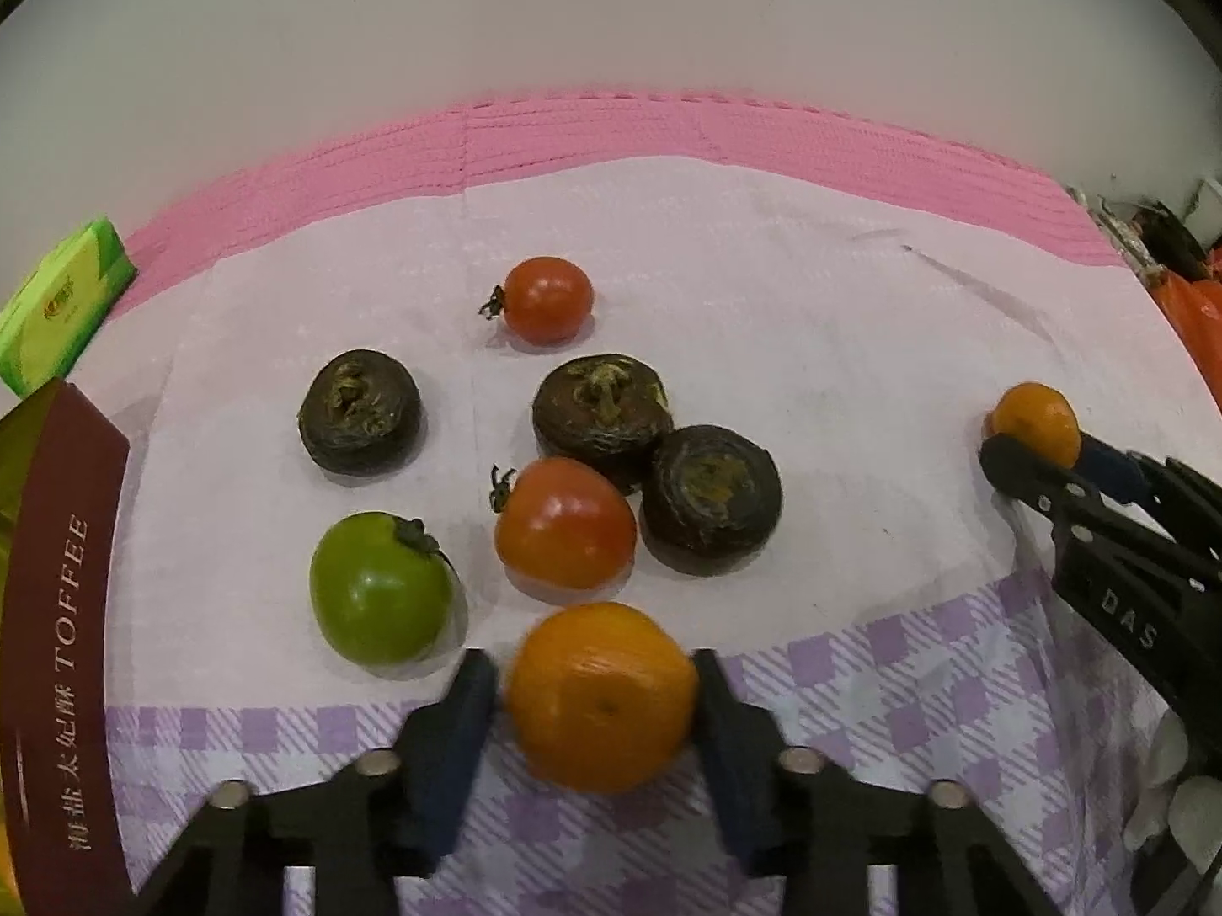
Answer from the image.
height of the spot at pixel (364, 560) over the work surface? ~0.032 m.
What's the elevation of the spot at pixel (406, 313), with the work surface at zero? ~0.000 m.
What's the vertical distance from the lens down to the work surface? ~0.130 m.
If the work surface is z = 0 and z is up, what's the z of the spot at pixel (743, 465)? ~0.021 m.
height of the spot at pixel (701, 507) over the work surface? ~0.018 m.
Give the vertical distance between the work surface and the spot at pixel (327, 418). ~0.021 m.
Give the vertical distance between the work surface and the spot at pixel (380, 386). ~0.020 m.
